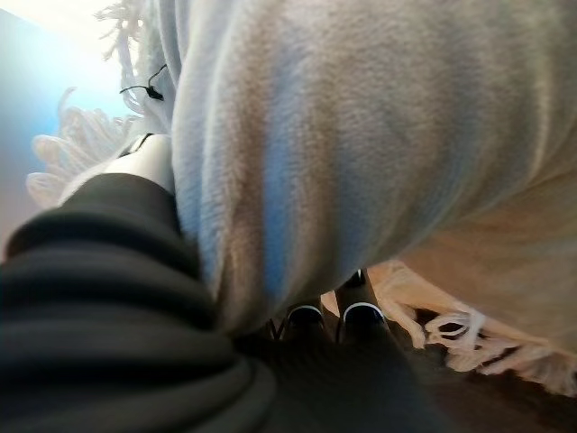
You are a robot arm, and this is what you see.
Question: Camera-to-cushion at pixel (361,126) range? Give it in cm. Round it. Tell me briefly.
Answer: Looks like 6 centimeters.

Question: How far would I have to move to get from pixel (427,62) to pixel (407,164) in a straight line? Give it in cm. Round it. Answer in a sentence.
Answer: They're about 2 centimeters apart.

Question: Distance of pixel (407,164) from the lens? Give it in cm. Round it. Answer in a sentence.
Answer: The camera is 6 centimeters from pixel (407,164).

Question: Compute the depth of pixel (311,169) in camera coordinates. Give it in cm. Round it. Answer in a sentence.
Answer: The camera is 6 centimeters from pixel (311,169).

